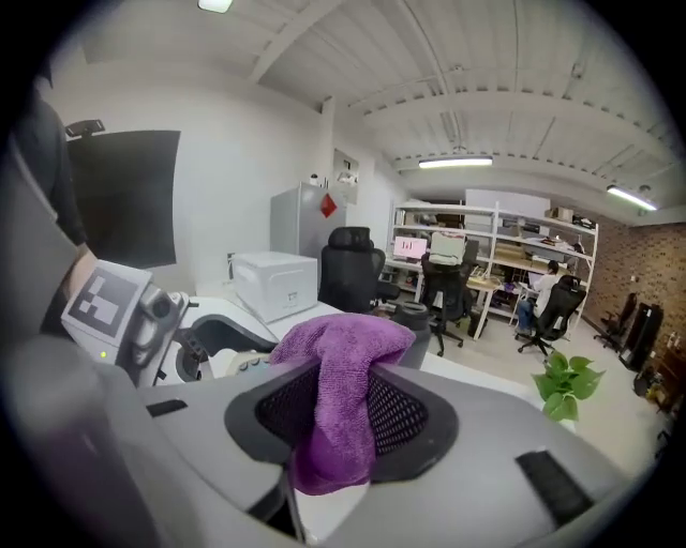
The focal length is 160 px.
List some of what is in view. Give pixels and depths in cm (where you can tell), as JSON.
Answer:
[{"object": "remote", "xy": [250, 365], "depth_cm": 12.4}, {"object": "cloth", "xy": [338, 402]}]

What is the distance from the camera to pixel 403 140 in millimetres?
2260

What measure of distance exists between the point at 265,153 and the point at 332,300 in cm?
148.7

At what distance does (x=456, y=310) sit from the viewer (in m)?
1.418

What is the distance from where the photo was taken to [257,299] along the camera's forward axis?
0.630 m

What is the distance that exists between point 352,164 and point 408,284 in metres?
2.560

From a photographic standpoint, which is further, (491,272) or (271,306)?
(491,272)

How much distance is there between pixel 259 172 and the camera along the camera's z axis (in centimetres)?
124.2

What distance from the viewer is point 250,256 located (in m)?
0.779

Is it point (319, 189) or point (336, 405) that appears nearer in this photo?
point (336, 405)

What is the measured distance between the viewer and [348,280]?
1139 millimetres

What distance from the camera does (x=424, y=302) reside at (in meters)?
1.654

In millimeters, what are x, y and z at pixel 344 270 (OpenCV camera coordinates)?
(3, -46, 1158)

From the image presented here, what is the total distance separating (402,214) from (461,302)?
2230mm

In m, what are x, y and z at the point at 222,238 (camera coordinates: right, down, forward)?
(-1.020, -0.324, 1.152)

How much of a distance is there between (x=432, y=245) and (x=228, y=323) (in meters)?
1.575

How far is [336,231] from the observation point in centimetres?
117.3

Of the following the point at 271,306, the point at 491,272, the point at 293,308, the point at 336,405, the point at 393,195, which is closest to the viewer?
the point at 336,405
